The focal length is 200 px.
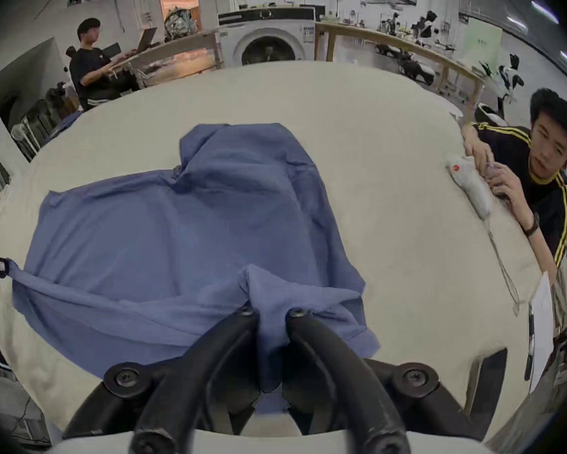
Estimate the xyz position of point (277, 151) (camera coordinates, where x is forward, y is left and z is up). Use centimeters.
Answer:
(25.0, 0.7, 10.1)

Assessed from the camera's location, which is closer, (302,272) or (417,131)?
(302,272)

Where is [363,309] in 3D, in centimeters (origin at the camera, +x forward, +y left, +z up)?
(15.9, -7.3, -7.5)

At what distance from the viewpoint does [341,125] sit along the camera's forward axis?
330 mm

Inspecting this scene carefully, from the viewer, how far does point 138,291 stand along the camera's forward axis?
0.175 m

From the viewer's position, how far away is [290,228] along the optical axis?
0.640 feet

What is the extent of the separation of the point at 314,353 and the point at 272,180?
17.5 centimetres

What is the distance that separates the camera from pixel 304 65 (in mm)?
581

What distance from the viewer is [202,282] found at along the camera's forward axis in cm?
18.3

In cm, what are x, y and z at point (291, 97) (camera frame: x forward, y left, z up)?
(39.7, -2.3, 30.6)

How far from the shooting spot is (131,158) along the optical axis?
0.295m

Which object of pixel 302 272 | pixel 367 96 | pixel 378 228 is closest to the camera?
pixel 302 272

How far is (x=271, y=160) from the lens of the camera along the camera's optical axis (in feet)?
0.777

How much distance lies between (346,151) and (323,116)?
116 millimetres

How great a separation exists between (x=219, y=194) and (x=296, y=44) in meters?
1.256

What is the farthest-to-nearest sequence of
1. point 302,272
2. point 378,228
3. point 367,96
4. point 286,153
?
1. point 367,96
2. point 286,153
3. point 378,228
4. point 302,272

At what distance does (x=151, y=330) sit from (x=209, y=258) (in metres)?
0.096

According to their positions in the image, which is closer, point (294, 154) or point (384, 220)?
point (384, 220)

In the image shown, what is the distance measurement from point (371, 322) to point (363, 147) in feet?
0.870

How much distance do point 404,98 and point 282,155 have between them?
1.717 ft

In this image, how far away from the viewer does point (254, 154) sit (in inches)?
9.04

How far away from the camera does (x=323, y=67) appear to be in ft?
1.851

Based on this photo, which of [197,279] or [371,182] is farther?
[371,182]
